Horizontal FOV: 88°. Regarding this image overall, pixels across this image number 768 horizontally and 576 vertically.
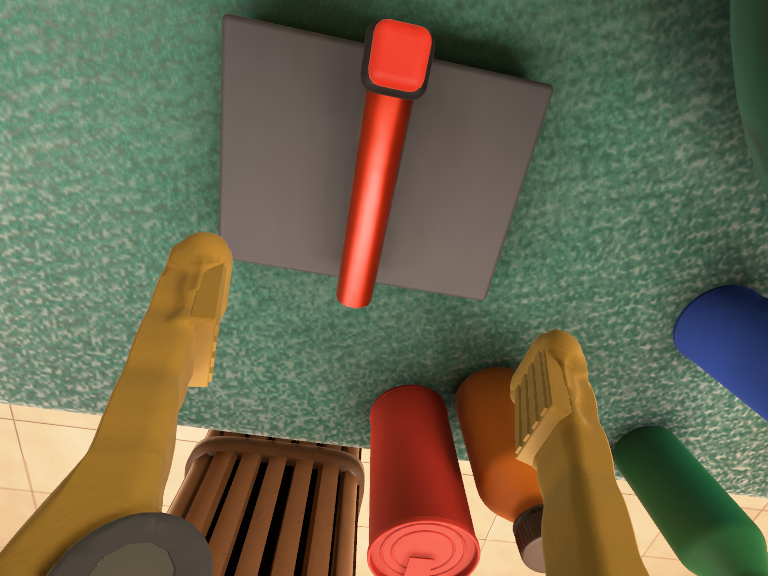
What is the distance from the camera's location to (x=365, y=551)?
1516mm

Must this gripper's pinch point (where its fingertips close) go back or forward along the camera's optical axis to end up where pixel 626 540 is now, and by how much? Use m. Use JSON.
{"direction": "back", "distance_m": 0.061}

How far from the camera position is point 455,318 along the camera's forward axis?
0.920 ft

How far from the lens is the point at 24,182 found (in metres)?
0.24

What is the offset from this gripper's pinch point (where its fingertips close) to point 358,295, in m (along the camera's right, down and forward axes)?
(-0.013, -0.006, 0.069)

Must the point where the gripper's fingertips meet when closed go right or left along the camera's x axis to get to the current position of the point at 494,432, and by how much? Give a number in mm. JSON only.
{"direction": "right", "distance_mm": 68}

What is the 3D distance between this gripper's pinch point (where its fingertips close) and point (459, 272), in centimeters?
10.9

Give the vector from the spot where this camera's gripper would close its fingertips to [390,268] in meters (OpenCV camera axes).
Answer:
(0.004, -0.021, 0.096)

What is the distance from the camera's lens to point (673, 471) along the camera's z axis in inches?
11.18

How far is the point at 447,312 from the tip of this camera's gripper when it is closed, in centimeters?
15.0

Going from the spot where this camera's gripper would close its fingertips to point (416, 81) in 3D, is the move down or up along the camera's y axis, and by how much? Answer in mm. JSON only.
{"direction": "up", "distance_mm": 75}

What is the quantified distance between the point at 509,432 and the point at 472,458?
0.102 feet

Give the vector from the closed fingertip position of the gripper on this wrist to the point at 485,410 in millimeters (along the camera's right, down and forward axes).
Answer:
(67, 70, 126)

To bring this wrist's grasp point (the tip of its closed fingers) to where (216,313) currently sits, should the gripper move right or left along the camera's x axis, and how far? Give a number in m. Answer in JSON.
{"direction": "left", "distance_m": 0.039}

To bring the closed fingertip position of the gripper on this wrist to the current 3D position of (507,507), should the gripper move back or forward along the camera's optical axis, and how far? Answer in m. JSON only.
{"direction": "forward", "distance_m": 0.087}

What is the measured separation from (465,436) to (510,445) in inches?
1.75

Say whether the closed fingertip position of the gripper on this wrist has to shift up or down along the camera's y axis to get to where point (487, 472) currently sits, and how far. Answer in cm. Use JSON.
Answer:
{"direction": "down", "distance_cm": 9.6}

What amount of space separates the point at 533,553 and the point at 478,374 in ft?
0.38

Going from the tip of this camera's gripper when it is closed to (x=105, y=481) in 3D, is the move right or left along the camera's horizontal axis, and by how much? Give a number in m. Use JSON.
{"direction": "left", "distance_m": 0.039}

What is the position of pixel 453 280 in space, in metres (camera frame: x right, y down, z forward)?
(0.041, -0.004, 0.236)
